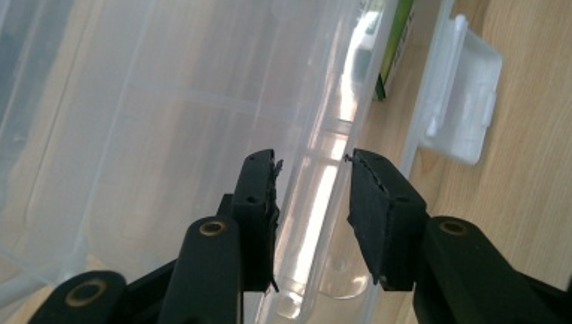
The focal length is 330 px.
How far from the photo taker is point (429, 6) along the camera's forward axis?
260 mm

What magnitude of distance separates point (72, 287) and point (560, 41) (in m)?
0.30

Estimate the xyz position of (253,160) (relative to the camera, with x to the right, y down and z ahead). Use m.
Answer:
(-0.010, -0.001, 0.101)

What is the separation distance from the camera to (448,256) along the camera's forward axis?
6.2 cm

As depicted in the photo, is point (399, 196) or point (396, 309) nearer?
point (399, 196)

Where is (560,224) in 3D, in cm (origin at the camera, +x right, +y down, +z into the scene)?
(17.9, 4.1, 21.4)

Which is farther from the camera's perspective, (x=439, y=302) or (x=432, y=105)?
(x=432, y=105)

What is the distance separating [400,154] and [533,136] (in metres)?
0.09

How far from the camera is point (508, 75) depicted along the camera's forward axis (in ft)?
0.77

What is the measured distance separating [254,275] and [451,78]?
14.6 cm

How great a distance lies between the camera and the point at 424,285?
0.235 ft

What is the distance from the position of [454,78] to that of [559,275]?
14.9 cm

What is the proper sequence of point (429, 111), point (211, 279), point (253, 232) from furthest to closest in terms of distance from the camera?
point (429, 111), point (253, 232), point (211, 279)

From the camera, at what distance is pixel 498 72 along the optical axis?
0.596 feet

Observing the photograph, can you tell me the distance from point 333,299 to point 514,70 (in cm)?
21.7

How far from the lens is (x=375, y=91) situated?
253 millimetres

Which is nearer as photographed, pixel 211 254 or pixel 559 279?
pixel 211 254

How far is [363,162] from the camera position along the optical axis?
0.10 metres

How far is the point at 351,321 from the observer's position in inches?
9.99

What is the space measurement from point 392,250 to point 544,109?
219 millimetres

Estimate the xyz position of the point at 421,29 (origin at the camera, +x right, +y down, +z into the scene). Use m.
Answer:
(0.109, -0.107, 0.260)

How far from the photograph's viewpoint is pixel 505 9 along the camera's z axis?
0.24 metres

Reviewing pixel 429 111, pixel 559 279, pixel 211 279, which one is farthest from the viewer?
pixel 559 279
